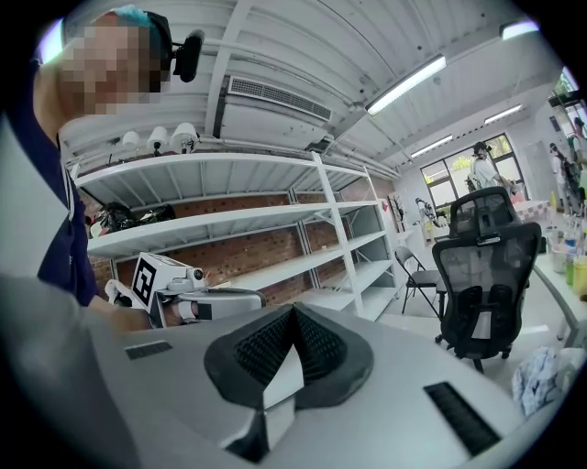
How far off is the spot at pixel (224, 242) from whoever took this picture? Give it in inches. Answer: About 49.0 in
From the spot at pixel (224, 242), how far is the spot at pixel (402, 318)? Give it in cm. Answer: About 207.8 cm
